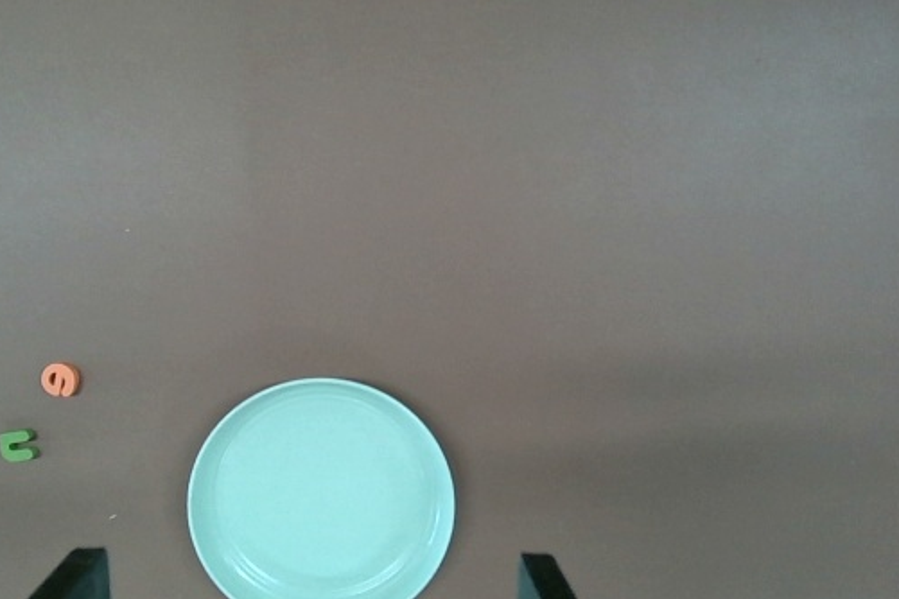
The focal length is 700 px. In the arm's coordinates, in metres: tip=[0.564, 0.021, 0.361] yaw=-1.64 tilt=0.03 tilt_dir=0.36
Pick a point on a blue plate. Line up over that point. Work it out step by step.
Blue plate: at (322, 501)
Going straight down, the gripper lands at: (352, 353)
Gap right in the picture ≈ -0.025 m
Gap up in the picture ≈ -0.113 m
Picture right, in the arm's axes = (cos(yaw), sin(yaw)) = (cos(-1.64), sin(-1.64)) = (-0.069, -0.998)
Picture up, in the arm's axes = (-sin(yaw), cos(yaw)) = (0.998, -0.069)
Move = gap right · picture right + gap up · picture up = -0.025 · (-0.069, -0.998) + (-0.113) · (0.998, -0.069) = (-0.111, 0.033) m
Goal = tip + move = (0.564, 0.021) + (-0.111, 0.033) = (0.453, 0.054) m
Distance to move = √((-0.111)² + 0.033²) = 0.116 m
Lined up already (within 0.02 m)? 0.116 ≥ 0.02, so no
